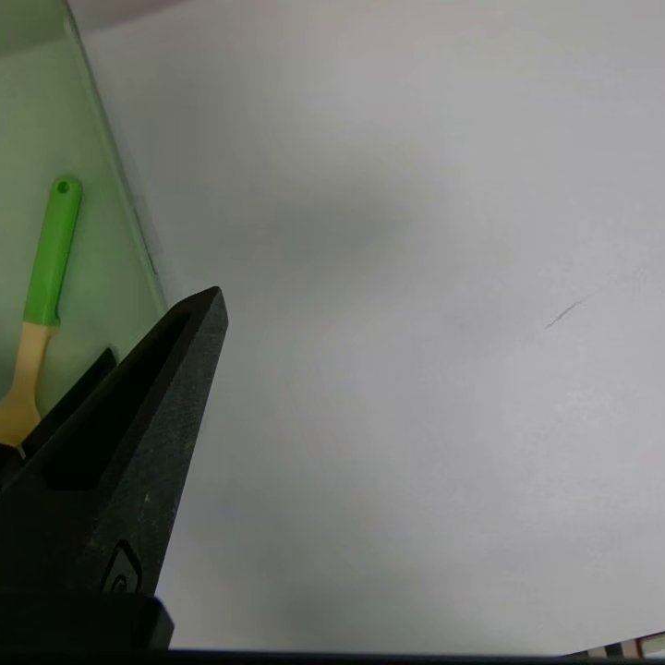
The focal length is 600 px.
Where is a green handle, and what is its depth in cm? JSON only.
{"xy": [60, 215], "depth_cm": 30.3}
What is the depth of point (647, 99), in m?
0.301
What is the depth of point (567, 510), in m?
0.327
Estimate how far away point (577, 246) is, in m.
0.310
